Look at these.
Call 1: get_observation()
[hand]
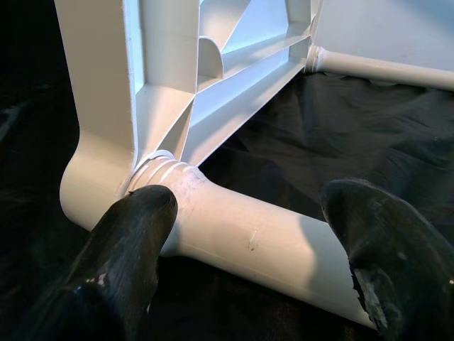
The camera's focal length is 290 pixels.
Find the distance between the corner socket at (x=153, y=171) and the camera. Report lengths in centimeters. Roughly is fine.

13

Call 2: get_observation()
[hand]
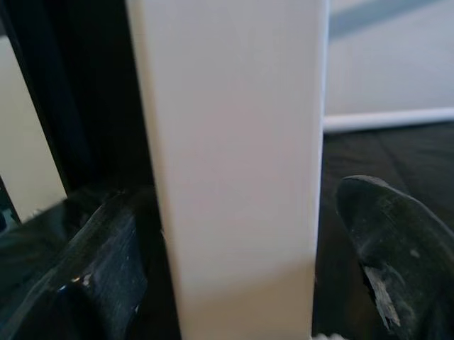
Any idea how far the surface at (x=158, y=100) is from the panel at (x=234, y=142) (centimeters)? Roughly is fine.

2

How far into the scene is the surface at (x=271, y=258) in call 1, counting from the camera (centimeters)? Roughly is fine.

11

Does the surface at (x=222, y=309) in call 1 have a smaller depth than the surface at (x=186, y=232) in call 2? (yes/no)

No

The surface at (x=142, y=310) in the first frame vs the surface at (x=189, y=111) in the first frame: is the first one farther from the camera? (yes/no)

No

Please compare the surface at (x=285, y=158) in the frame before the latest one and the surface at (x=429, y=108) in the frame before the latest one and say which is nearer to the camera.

surface at (x=285, y=158) in the frame before the latest one

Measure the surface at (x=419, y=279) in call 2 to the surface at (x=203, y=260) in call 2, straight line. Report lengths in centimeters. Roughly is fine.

5

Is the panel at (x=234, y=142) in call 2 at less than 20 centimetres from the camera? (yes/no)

Yes

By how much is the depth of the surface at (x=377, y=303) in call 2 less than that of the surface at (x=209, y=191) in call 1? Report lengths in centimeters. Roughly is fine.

6

